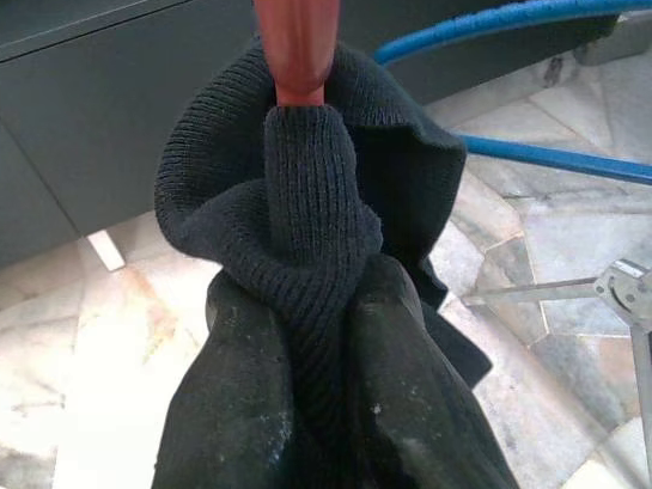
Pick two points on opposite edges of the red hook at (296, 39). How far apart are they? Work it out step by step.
Physical size ≈ 1.0 cm
Edges: (262, 39), (336, 39)
Size in the image = 336 - 262 = 74 px
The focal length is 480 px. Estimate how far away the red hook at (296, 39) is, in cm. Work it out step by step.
Depth = focal length × physical size / size in the image = 480 × 1.0 / 74 = 6.5 cm
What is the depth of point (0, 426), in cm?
82.5
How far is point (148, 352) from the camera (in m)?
0.878
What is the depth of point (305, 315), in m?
0.070
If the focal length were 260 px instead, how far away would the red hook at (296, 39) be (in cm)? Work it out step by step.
Depth = focal length × physical size / size in the image = 260 × 1.0 / 74 = 3.5 cm
